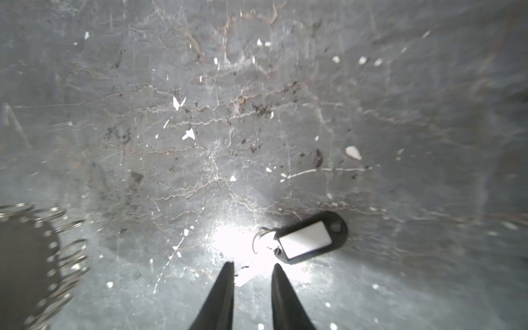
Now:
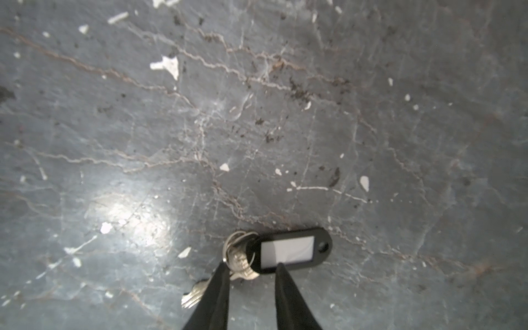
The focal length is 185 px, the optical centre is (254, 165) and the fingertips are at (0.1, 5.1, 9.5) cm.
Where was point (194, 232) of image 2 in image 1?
[229, 227]
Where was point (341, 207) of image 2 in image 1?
[337, 182]
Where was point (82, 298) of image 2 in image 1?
[185, 277]
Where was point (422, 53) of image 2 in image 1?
[358, 19]
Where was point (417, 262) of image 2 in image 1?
[492, 224]
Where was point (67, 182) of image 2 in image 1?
[166, 210]
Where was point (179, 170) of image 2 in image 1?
[209, 188]
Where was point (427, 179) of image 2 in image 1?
[442, 119]
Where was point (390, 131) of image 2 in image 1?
[358, 96]
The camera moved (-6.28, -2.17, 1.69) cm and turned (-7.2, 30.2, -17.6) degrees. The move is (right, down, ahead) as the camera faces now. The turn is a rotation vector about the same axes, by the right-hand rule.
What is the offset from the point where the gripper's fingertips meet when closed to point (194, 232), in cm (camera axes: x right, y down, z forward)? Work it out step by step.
Same point in image 1: (229, 227)
Lens distortion: small
With the camera's turn undone = (229, 227) rotated by (7.2, -30.2, 17.6) degrees = (94, 185)
Shift in x = 94 - 194 = -100 px
Pixels from centre = 94 - 254 = -160 px
Depth = (focal length * move right - pixels from centre * move ahead) / shift = (185 * (-6.28) - (-160) * 1.69) / (-100) = (-1161.8 - (-270.4)) / (-100) = -891.4 / (-100) = 8.9 cm
Right of the camera: about -2.9 cm
Down from the camera: about 3.0 cm
Offset = (right, down, depth) - fingertips = (-2.9, 3.0, 8.9) - (0.1, 5.1, 9.5) = (-3.0, -2.1, -0.6) cm
Is that point where the fingertips would close? no
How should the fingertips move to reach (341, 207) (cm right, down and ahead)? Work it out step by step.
Same point in image 1: (337, 182)
Lens distortion: small
With the camera's turn undone = (337, 182) rotated by (7.2, -30.2, 17.6) degrees = (231, 166)
Shift in x = 231 - 341 = -110 px
Pixels from centre = 231 - 254 = -23 px
Depth = (focal length * move right - pixels from centre * move ahead) / shift = (185 * (-6.28) - (-23) * 1.69) / (-110) = (-1161.8 - (-38.87)) / (-110) = -1122.93 / (-110) = 10.2 cm
Right of the camera = (x - centre x) * depth / focal length = (341 - 254) * 10.2 / 185 = 4.8 cm
Down from the camera = (y - centre y) * depth / focal length = (207 - 165) * 10.2 / 185 = 2.3 cm
Offset = (right, down, depth) - fingertips = (4.8, 2.3, 10.2) - (0.1, 5.1, 9.5) = (4.7, -2.8, 0.7) cm
Is that point where the fingertips would close? no
